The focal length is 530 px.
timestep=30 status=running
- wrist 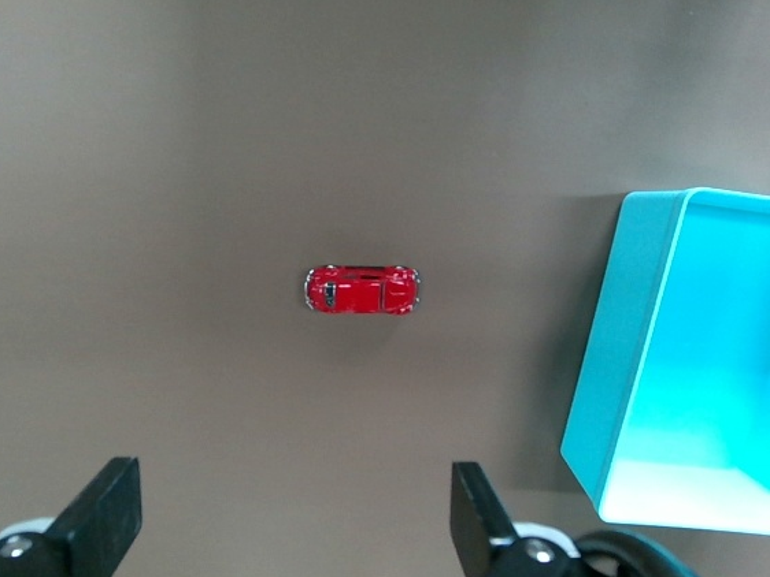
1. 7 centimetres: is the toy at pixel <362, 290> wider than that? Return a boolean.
false
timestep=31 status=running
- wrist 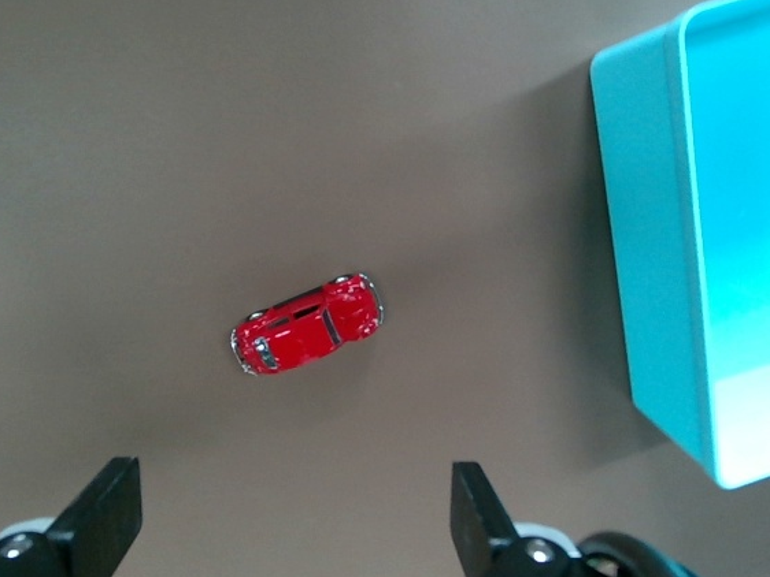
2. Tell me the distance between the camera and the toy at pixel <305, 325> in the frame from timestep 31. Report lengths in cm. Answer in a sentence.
The toy at pixel <305, 325> in the frame from timestep 31 sits about 37.0 centimetres away.
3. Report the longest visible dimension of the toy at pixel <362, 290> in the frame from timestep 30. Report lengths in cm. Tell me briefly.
Looks like 11.1 centimetres.
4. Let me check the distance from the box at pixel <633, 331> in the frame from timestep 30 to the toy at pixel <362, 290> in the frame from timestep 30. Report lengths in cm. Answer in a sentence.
It comes to 25.0 centimetres.
